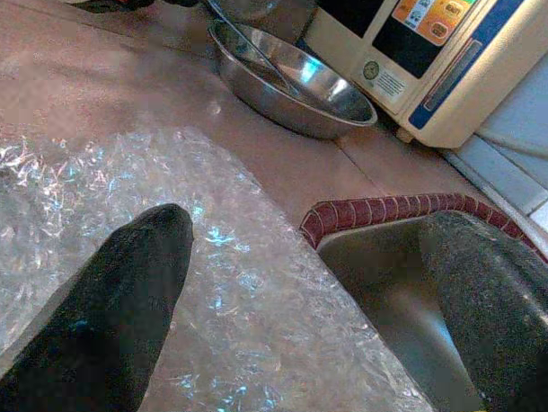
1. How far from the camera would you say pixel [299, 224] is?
20.4 centimetres
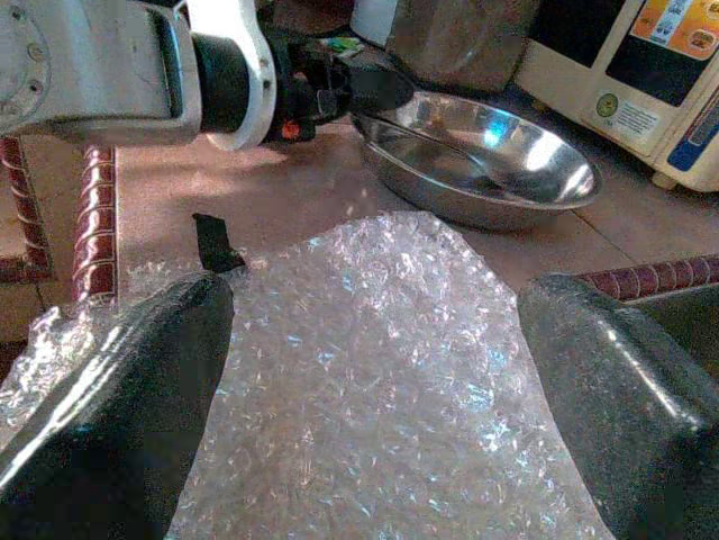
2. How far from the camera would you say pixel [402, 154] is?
31.4 centimetres
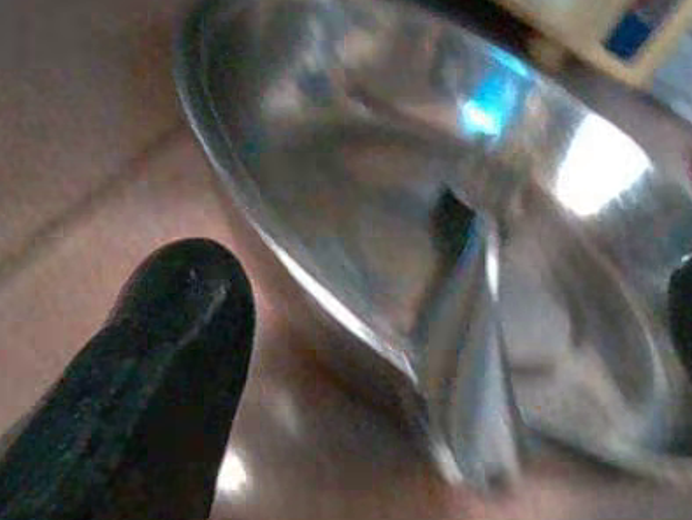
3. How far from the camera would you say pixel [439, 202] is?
19.7 centimetres
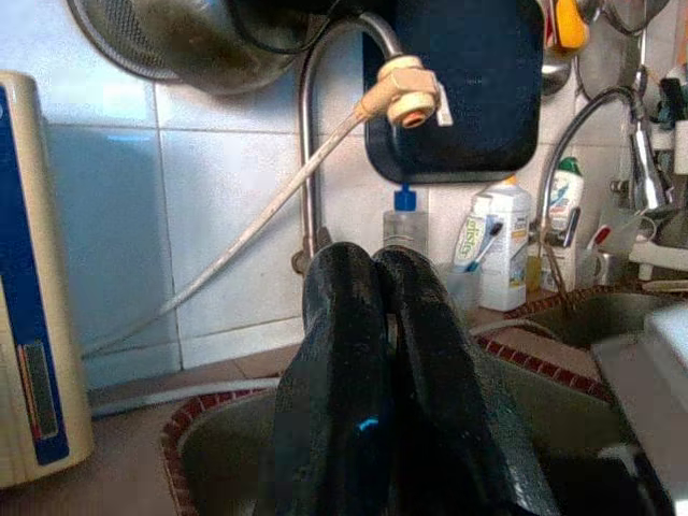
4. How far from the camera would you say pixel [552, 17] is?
66.9 centimetres
